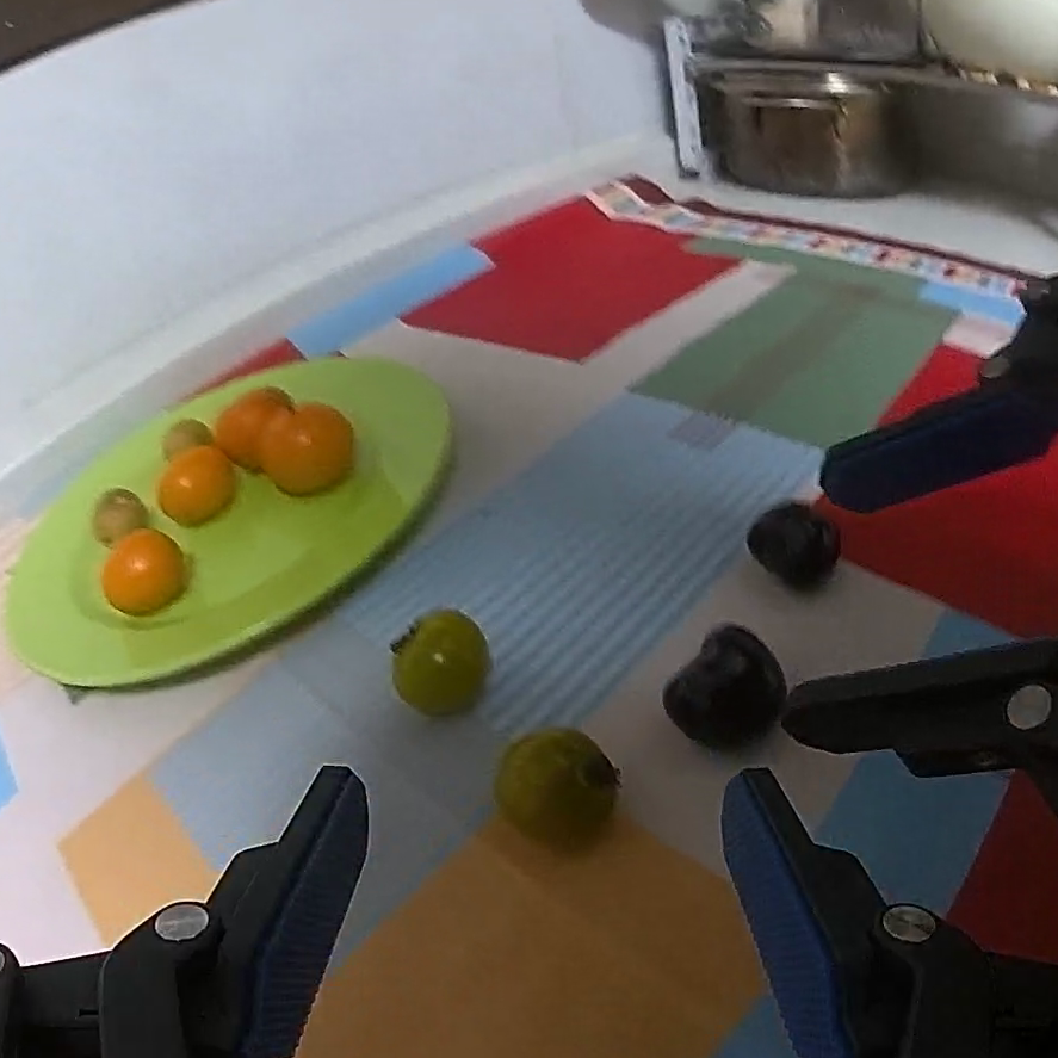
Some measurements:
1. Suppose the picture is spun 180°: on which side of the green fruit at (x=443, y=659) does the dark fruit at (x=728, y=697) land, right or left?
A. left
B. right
A
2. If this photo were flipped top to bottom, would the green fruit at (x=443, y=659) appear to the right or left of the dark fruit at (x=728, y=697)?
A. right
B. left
B
